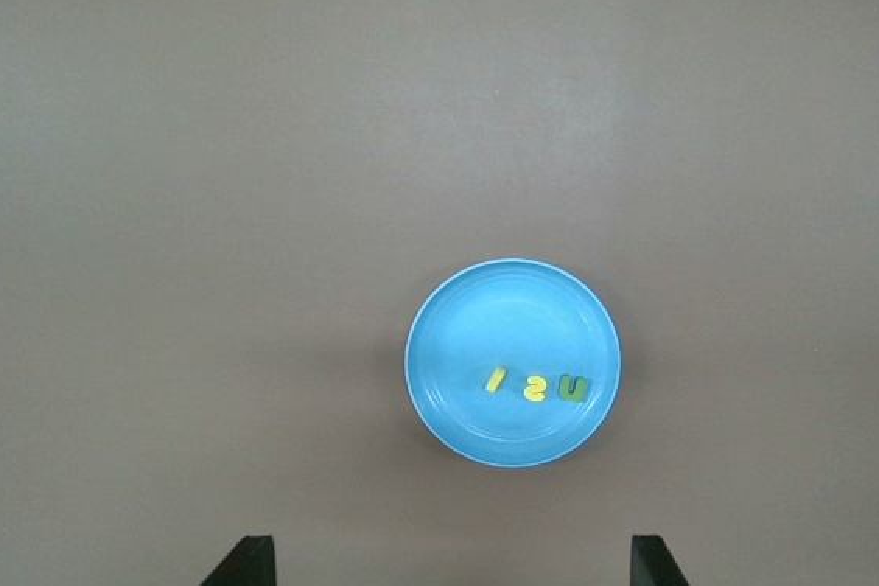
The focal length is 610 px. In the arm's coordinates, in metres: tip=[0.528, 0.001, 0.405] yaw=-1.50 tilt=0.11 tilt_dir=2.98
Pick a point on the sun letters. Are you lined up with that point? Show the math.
Sun letters: at (534, 387)
Going straight down, the gripper lands at: (493, 301)
Error right in the image ≈ 0.036 m
Error up in the image ≈ -0.083 m
Image right, in the arm's axes = (cos(yaw), sin(yaw)) = (cos(-1.50), sin(-1.50)) = (0.071, -0.997)
Image up, in the arm's axes = (-sin(yaw), cos(yaw)) = (0.997, 0.071)
Move = error right × image right + error up × image up = 0.036 × (0.071, -0.997) + (-0.083) × (0.997, 0.071) = (-0.080, -0.042) m
Goal = tip + move = (0.528, 0.001) + (-0.080, -0.042) = (0.448, -0.041) m
Distance to move = √((-0.080)² + (-0.042)²) = 0.090 m
Lined up (within 0.02 m)? 0.090 ≥ 0.02, so no
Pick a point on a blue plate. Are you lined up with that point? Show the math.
Blue plate: at (458, 331)
Going straight down, the gripper lands at: (493, 301)
Error right in the image ≈ -0.034 m
Error up in the image ≈ -0.029 m
Image right, in the arm's axes = (cos(yaw), sin(yaw)) = (cos(-1.50), sin(-1.50)) = (0.071, -0.997)
Image up, in the arm's axes = (-sin(yaw), cos(yaw)) = (0.997, 0.071)
Move = error right × image right + error up × image up = -0.034 × (0.071, -0.997) + (-0.029) × (0.997, 0.071) = (-0.031, 0.032) m
Goal = tip + move = (0.528, 0.001) + (-0.031, 0.032) = (0.497, 0.033) m
Distance to move = √((-0.031)² + 0.032²) = 0.045 m
Lined up (within 0.02 m)? 0.045 ≥ 0.02, so no
